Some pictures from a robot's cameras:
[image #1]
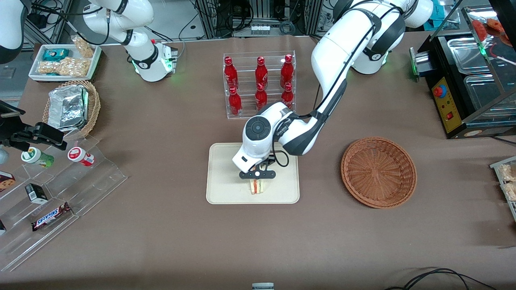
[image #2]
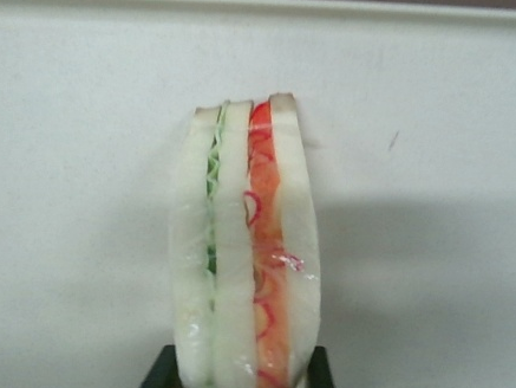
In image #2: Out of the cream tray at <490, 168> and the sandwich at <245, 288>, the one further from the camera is the cream tray.
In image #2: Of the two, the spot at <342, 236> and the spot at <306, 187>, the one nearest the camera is the spot at <306, 187>.
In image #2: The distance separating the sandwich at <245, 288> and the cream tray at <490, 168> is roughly 15 cm.
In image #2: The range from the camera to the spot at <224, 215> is 15 cm.
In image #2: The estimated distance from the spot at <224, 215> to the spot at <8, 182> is 12 cm.
